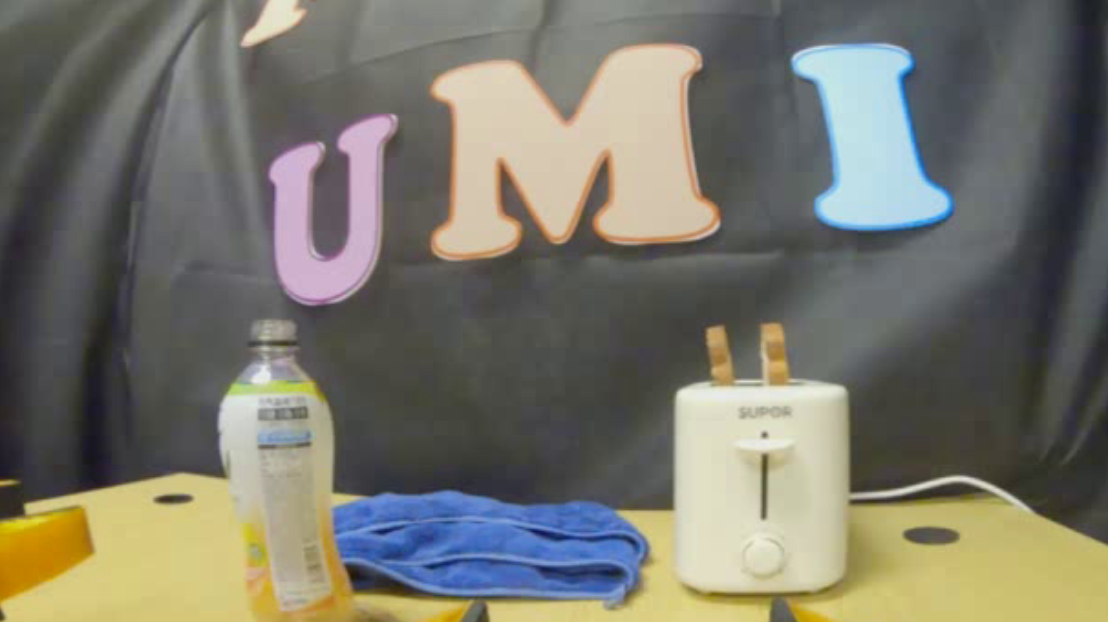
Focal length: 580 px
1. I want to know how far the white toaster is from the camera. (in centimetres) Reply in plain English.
I'd say 40.7 cm.
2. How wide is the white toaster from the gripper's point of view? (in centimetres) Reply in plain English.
Approximately 12.9 cm.
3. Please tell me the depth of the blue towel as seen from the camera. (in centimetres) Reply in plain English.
I'd say 45.4 cm.
